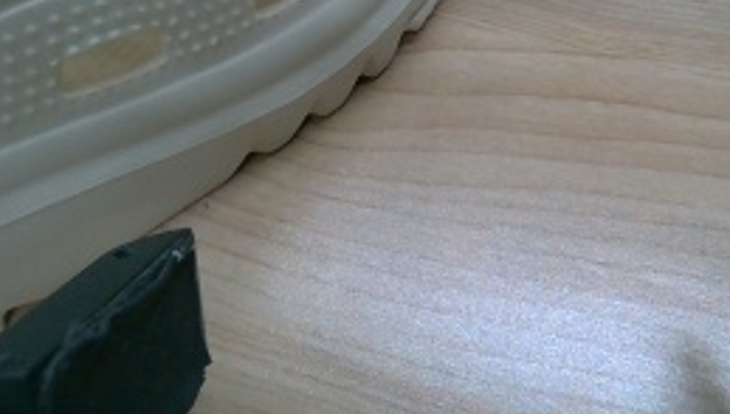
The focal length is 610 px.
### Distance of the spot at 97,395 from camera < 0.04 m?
no

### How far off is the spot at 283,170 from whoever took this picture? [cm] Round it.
14 cm

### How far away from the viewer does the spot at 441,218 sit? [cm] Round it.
13 cm

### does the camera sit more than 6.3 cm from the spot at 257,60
yes

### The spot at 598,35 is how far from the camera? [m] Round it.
0.15 m

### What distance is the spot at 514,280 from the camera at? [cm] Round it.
12 cm

